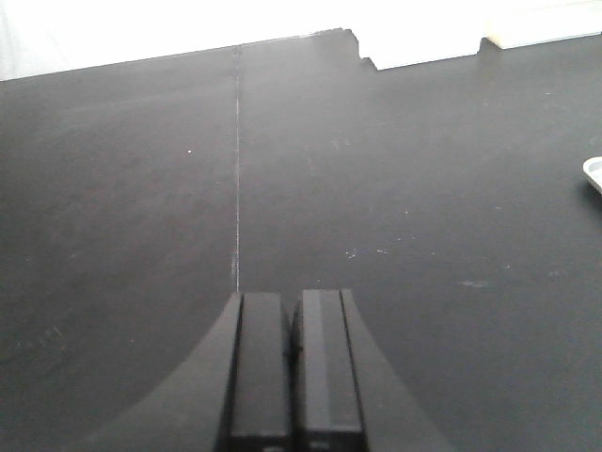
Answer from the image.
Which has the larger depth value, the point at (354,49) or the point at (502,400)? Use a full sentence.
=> As for the point at (354,49) and the point at (502,400), the farther away is the point at (354,49).
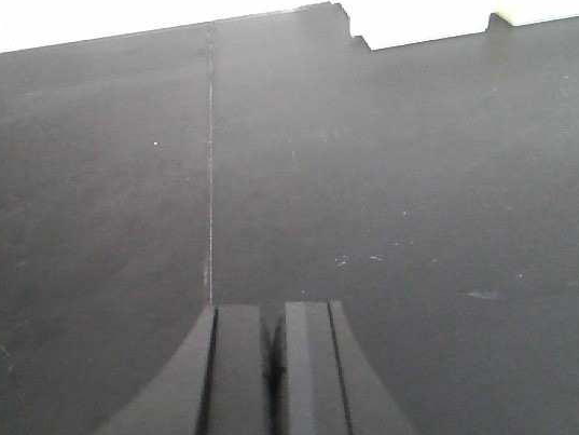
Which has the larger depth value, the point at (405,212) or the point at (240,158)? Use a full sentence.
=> As for the point at (405,212) and the point at (240,158), the farther away is the point at (240,158).
